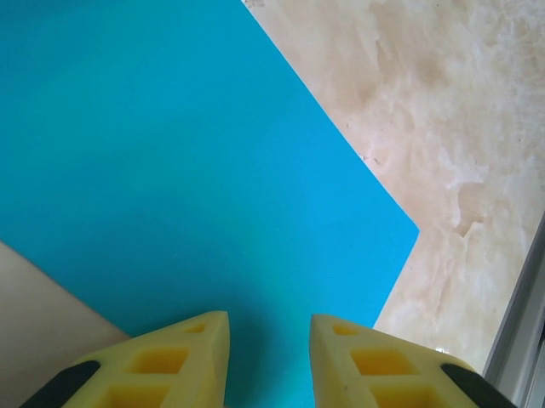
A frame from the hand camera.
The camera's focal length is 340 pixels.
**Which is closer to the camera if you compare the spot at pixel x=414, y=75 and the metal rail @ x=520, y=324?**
The spot at pixel x=414, y=75.

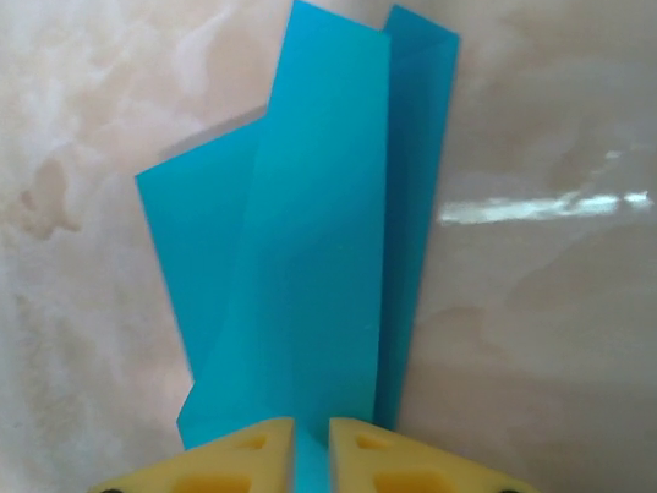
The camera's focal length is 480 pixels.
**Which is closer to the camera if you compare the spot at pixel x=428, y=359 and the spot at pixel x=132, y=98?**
The spot at pixel x=428, y=359.

